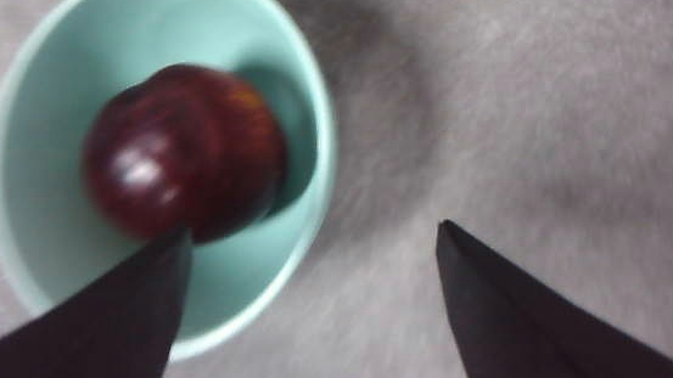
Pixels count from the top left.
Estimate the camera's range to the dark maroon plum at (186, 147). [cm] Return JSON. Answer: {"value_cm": 16.3}
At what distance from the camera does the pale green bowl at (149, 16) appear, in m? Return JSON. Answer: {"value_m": 0.192}
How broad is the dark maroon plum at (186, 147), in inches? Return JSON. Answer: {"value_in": 2.4}
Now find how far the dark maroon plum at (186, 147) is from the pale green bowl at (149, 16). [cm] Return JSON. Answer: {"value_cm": 5.6}
